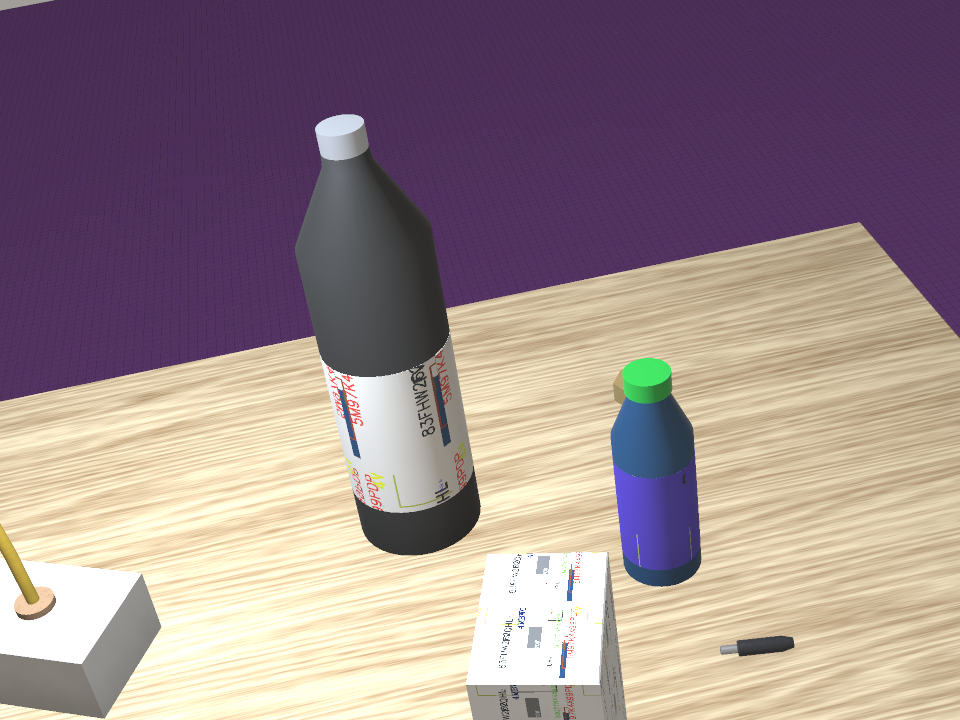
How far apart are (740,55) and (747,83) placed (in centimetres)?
18.9

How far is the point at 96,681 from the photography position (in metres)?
0.882

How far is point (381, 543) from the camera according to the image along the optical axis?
38.92 inches

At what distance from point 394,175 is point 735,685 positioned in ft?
9.252

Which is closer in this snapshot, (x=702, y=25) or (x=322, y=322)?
(x=322, y=322)

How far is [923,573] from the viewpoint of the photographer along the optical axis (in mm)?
904

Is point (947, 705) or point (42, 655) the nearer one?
point (947, 705)

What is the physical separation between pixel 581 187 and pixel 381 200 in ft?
8.393

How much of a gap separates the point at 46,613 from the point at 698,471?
1.511 ft

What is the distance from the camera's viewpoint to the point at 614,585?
3.061 ft

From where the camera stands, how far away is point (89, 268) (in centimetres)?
337.4

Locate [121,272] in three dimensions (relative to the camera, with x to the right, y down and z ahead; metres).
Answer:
(-0.854, -0.208, 3.336)

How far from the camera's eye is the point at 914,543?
0.927 m

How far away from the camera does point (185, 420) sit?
1.158 meters

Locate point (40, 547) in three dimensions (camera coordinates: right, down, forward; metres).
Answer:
(-0.329, 0.140, 1.048)

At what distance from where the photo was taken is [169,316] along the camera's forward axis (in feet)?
10.290
